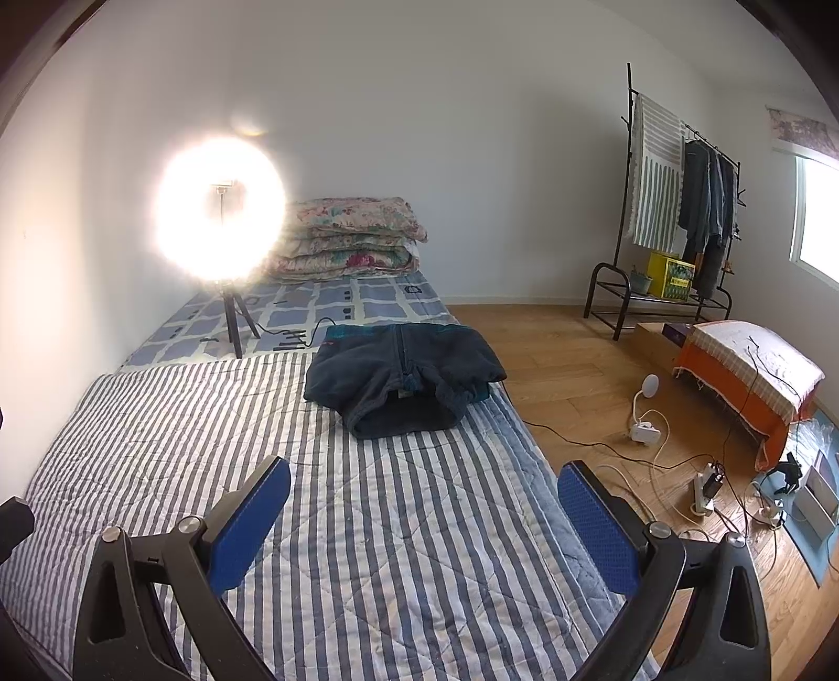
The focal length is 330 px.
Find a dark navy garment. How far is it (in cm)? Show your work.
Pixel: (394, 379)
Edge pixels: (306, 382), (505, 378)
Span in the image = sqrt((505 - 306)**2 + (382 - 378)**2) = 199 px
Actual span ~ 32.4 cm
Distance = focal length * actual span / span in the image = 330 * 32.4 / 199 = 53.7 cm
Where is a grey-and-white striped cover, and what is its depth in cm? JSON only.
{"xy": [423, 554], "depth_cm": 32.5}
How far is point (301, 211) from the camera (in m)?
1.070
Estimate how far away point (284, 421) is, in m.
0.498
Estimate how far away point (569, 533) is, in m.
0.332
